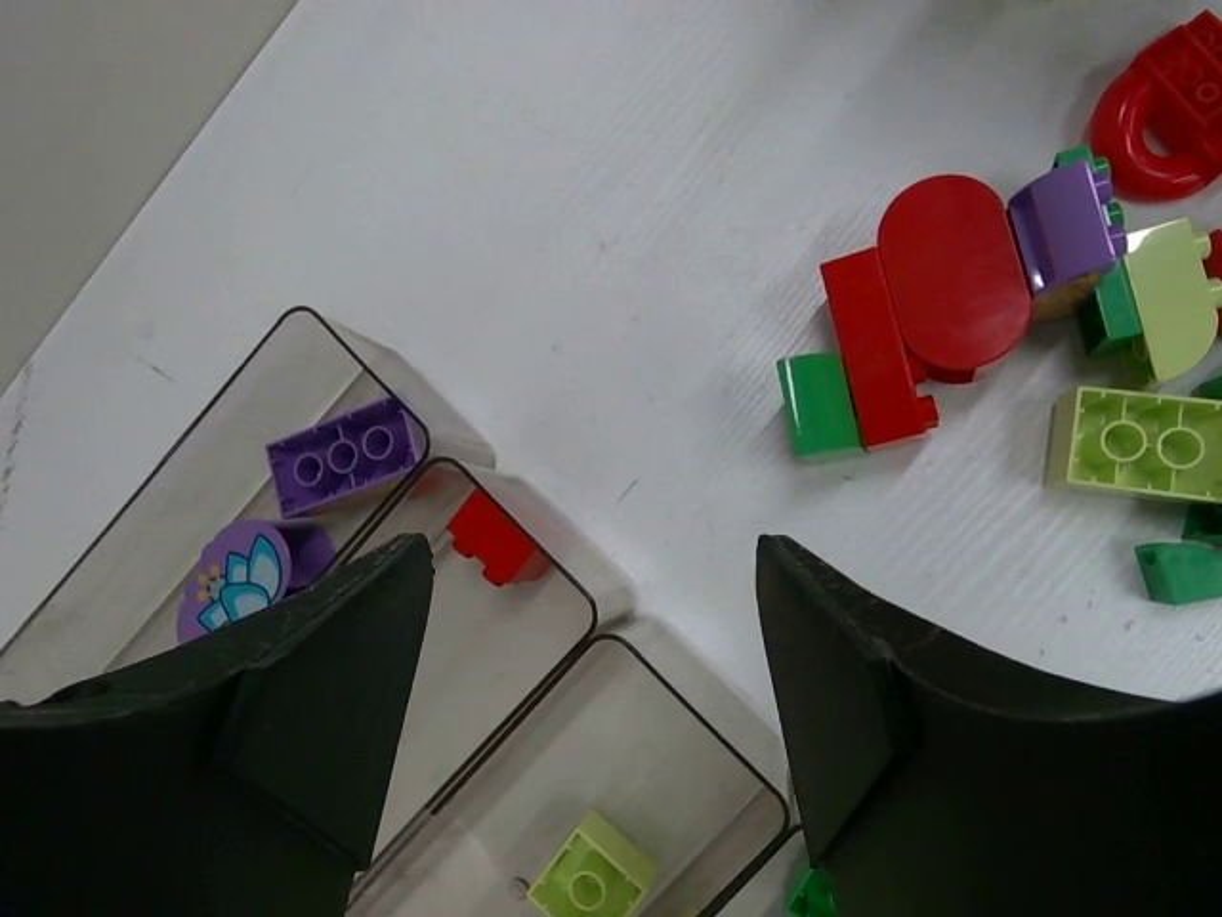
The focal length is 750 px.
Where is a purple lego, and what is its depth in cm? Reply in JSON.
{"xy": [363, 449], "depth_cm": 28.9}
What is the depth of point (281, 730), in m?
0.087
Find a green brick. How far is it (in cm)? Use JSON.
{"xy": [821, 415], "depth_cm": 23.5}
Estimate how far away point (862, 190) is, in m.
0.280
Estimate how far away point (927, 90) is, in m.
0.277
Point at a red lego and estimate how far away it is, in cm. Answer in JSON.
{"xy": [482, 526], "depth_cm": 26.5}
